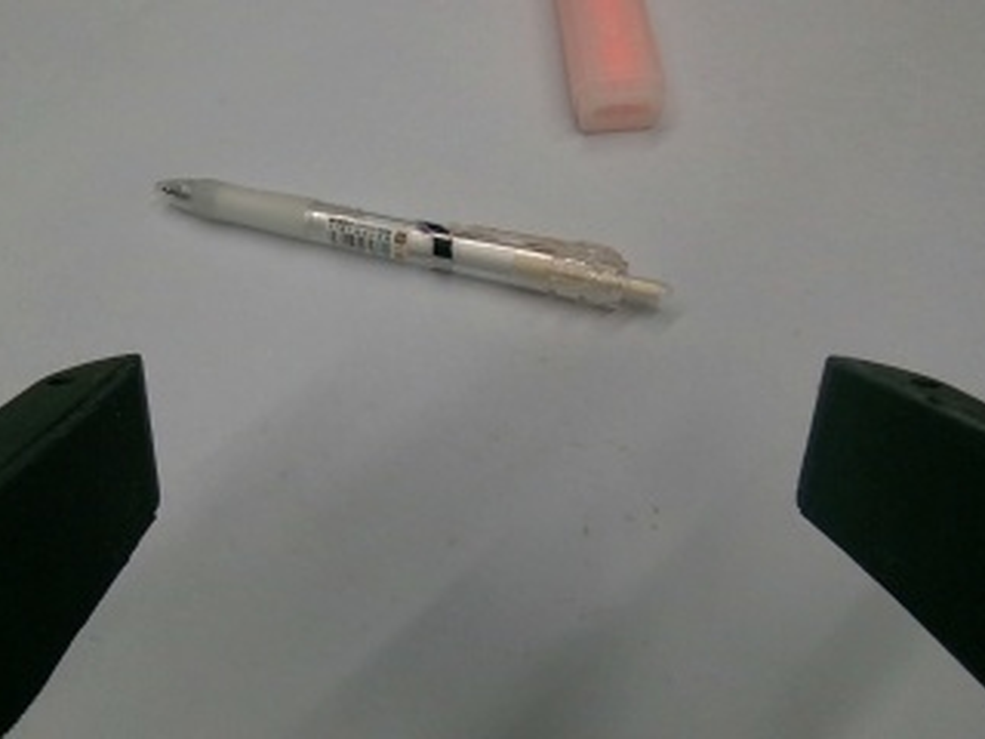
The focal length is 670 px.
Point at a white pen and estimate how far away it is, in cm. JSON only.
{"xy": [574, 269], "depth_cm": 17.0}
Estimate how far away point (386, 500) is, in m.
0.152
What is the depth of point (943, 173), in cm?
17.7
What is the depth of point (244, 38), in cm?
24.4
